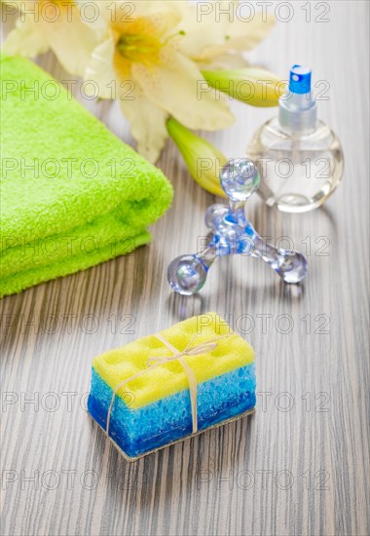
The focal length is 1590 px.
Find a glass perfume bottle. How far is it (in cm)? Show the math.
Position in the image: (296, 151)
Edge pixels: (296, 65), (296, 211)
Span in pixels = 211 - 65 = 146 px
Physical span: about 11.8 cm
Depth = focal length * physical span / span in pixels = 1590 * 11.8 / 146 = 128.5 cm
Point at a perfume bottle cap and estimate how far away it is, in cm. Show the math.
Position in the image: (298, 102)
Edge pixels: (296, 132), (300, 65)
Span in pixels = sqrt((300 - 296)^2 + (132 - 65)^2) = 67 px
Physical span: about 5.2 cm
Depth = focal length * physical span / span in pixels = 1590 * 5.2 / 67 = 123.4 cm
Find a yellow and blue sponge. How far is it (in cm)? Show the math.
Position in the image: (167, 385)
Edge pixels: (93, 416), (253, 352)
Span in pixels = sqrt((253 - 93)^2 + (416 - 352)^2) = 172 px
Physical span: about 11.7 cm
Depth = focal length * physical span / span in pixels = 1590 * 11.7 / 172 = 108.2 cm
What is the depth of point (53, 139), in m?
1.306
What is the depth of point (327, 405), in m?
1.133
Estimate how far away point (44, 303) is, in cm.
121.8
